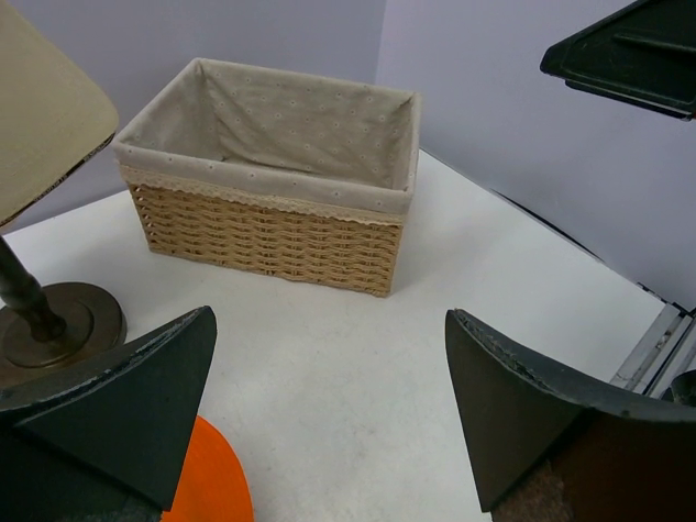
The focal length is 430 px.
The estimated depth of the orange hat @ (213, 484) from the camera is 32 cm.
Measured point to point, point (216, 78) and the orange hat @ (213, 484) are 57 cm apart.
Seen from the camera, point (476, 462) lies at a depth of 12 cm.
The difference in camera distance, point (332, 53) minus point (55, 213), is 19 cm.
